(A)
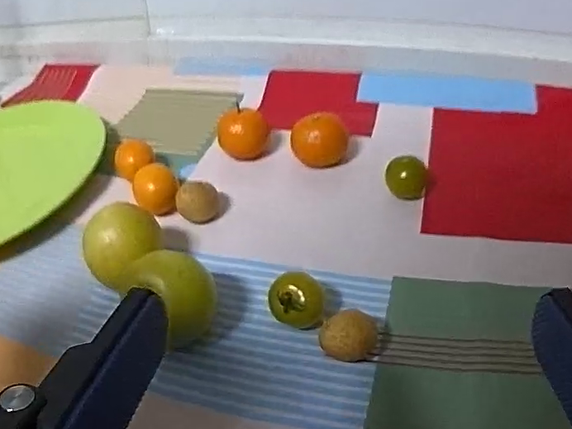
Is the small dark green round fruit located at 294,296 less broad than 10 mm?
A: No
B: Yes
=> A
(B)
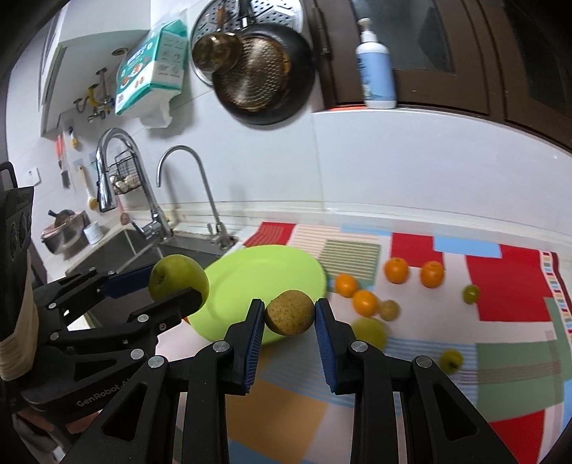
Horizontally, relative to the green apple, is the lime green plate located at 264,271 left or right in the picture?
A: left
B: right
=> B
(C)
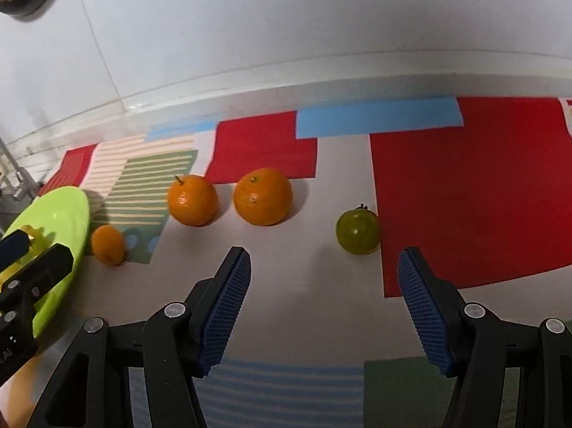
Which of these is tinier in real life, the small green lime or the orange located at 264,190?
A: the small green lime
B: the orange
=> A
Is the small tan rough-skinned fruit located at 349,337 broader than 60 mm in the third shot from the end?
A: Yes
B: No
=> B
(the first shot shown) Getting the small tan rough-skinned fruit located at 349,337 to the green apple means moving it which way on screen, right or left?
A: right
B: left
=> B
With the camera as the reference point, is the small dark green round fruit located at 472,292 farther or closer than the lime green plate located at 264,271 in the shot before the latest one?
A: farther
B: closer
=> B
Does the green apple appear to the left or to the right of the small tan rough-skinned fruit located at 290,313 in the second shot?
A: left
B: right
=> A
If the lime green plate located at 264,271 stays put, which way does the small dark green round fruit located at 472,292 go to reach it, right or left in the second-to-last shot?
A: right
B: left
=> B
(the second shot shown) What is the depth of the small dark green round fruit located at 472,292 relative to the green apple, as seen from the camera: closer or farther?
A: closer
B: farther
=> B
